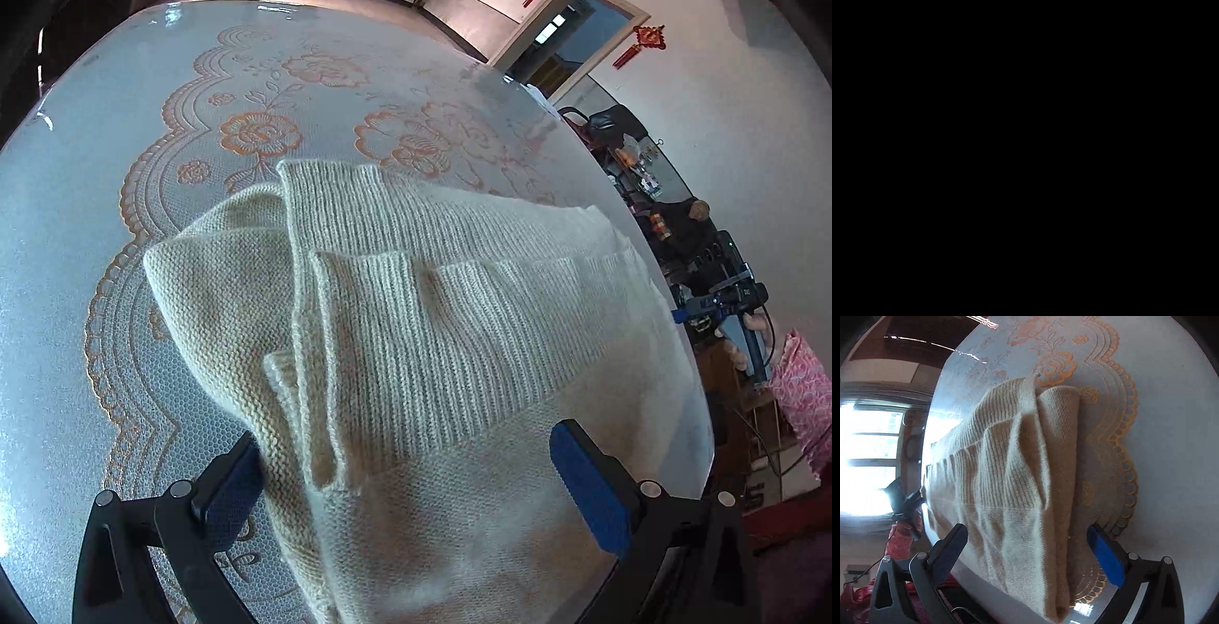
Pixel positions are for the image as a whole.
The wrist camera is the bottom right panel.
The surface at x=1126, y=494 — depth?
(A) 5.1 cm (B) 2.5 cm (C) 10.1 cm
C
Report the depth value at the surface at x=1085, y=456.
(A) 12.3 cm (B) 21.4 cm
A
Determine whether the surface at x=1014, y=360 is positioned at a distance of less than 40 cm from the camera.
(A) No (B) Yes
B
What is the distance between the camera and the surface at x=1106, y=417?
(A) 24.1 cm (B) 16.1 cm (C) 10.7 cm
C
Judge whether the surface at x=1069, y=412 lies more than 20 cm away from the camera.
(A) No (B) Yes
A
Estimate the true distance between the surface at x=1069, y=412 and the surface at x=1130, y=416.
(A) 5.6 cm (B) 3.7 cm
A
